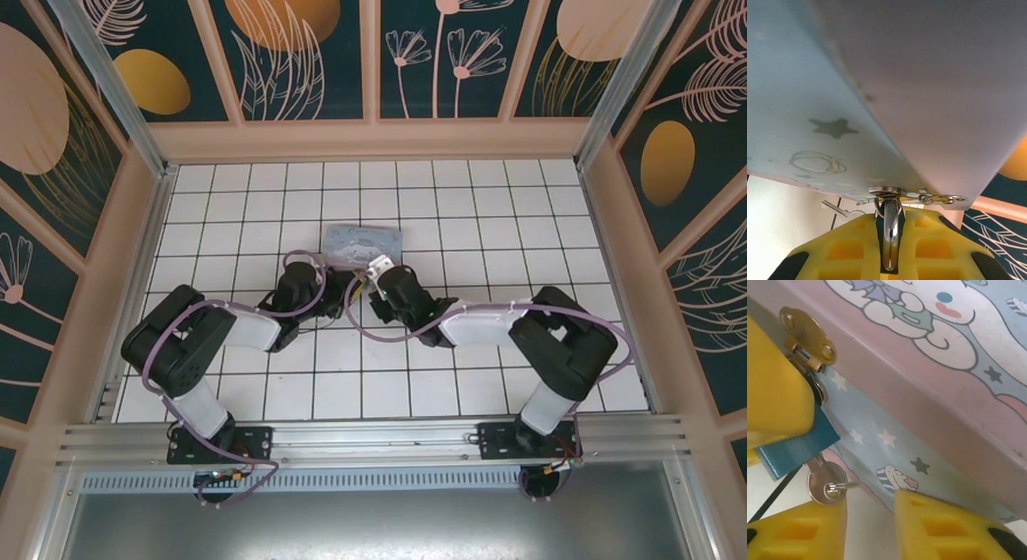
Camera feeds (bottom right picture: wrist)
Operator: To aim at the small blue padlock located at x=795, y=446, where should the TCP go, across and up or down? Measure in cm. Roughly is fine. Say it as you would aloud.
Robot: Left by two centimetres, up by three centimetres
Operator: Lateral offset direction of the silver key located at x=823, y=480 relative to the TCP: left or right?
Robot: Left
Operator: Find the distance between the silver key located at x=823, y=480 and the camera. Measure in cm. Roughly is fine. Say it as you would aloud.
Robot: Nine centimetres
